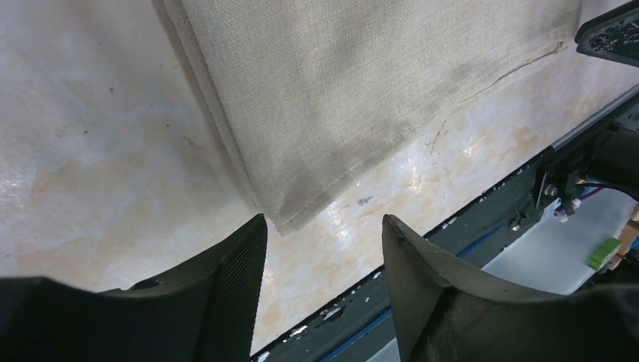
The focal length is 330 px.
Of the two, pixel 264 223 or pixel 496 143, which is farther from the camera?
pixel 496 143

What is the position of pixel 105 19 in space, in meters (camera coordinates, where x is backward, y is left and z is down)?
(-0.104, 0.071, -0.052)

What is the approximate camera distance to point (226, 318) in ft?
0.283

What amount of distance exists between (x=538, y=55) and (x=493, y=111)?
0.051 m

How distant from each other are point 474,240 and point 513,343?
31.1 centimetres

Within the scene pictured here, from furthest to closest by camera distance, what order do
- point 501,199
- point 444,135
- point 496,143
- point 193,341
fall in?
point 501,199 → point 496,143 → point 444,135 → point 193,341

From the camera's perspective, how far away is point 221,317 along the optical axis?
0.082 metres

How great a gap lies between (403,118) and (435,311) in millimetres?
140

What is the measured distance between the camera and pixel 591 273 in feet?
2.472

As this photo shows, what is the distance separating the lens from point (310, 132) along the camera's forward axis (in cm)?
16.6

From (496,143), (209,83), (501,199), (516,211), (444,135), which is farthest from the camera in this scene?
(516,211)

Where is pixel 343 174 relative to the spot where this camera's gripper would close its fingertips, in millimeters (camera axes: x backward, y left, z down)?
(-44, -11, -23)

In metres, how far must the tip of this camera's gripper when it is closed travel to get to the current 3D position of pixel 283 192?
0.037

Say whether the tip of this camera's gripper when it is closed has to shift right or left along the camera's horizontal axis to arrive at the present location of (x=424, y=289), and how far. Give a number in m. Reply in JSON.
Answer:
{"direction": "right", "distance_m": 0.026}

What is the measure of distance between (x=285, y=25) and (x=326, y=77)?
31 millimetres

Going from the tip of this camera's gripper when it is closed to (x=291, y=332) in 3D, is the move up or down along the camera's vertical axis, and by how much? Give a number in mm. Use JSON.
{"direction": "down", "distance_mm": 97}

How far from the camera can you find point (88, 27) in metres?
0.103

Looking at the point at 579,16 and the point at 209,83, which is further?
the point at 579,16

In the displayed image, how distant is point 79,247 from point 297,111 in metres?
0.110

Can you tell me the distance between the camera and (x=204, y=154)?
0.471ft

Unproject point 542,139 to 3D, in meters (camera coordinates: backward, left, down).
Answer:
(-0.308, -0.207, -0.040)

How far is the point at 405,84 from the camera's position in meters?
0.184

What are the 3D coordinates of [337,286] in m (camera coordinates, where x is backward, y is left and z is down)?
(-0.250, -0.009, 0.081)

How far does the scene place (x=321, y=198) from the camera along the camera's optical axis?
0.635 feet

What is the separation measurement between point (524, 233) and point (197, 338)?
1.405 feet

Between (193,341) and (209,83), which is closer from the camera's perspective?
(193,341)

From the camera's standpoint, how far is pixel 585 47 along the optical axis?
0.201 m
